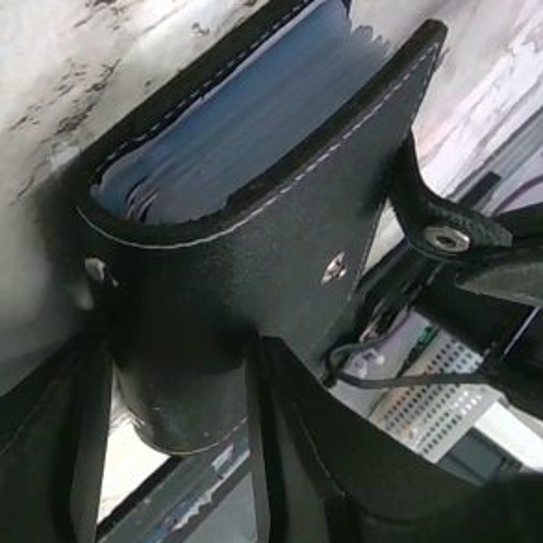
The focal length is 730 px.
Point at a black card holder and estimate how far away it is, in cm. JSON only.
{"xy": [271, 264], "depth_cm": 13.2}
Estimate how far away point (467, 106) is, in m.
0.323
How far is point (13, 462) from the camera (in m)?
0.081
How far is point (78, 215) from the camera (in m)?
0.109
